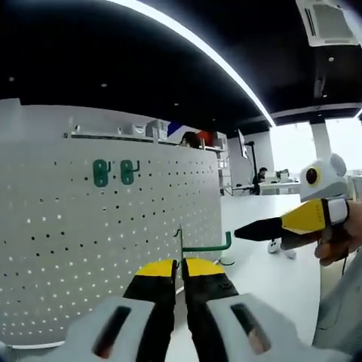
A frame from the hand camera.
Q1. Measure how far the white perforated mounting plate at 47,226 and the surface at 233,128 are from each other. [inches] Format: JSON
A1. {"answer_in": 215.7}

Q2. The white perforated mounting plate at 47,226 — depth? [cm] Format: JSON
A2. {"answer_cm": 16.2}

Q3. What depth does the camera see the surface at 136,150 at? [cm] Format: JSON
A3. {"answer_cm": 29.0}

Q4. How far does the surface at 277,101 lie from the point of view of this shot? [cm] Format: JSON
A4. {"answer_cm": 336.2}

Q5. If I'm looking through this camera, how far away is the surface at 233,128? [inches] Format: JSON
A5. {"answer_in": 194.8}

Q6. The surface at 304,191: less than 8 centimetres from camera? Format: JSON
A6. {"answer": false}

